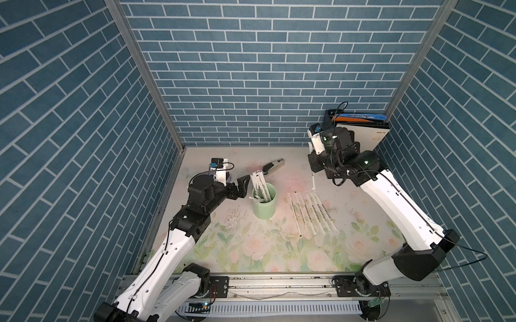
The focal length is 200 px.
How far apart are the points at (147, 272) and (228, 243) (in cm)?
45.5
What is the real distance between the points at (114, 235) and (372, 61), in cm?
126.4
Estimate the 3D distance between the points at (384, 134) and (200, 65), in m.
0.90
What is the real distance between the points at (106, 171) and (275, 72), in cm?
78.2
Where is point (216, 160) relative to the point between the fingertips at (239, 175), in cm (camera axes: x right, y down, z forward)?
-5.4, -5.5, -12.4
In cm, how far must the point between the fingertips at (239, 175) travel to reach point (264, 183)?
16.3
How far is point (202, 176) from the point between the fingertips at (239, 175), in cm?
19.4
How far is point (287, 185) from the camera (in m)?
1.06
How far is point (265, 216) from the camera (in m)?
0.94
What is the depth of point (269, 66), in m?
0.89
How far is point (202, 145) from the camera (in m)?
1.27
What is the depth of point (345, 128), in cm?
50.7
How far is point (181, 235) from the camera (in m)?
0.50
